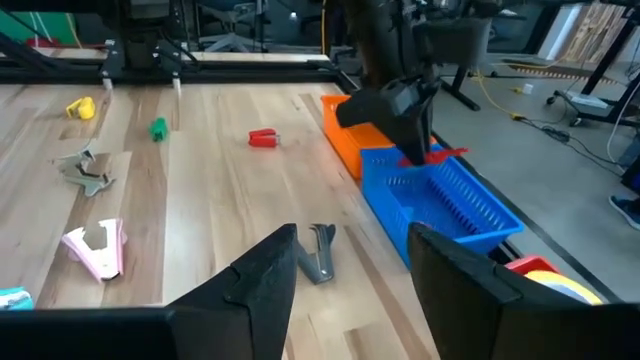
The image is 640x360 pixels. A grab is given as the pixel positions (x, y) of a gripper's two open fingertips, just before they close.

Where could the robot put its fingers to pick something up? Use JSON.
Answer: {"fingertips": [[144, 132], [174, 132]]}

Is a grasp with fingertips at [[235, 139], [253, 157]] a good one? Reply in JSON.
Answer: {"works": false, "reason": "misses"}

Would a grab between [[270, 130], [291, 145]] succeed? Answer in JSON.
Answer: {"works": false, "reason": "slips"}

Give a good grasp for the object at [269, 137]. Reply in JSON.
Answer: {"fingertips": [[236, 140], [291, 140]]}

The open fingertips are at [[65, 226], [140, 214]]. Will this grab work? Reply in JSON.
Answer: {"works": false, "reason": "misses"}

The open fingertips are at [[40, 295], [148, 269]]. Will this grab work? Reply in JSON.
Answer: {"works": false, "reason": "slips"}

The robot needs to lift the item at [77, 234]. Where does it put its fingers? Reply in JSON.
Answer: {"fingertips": [[53, 262], [137, 248]]}

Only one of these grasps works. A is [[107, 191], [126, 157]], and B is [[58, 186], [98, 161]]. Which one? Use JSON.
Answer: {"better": "B", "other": "misses"}

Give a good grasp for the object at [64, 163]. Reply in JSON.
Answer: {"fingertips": [[66, 182], [93, 164]]}

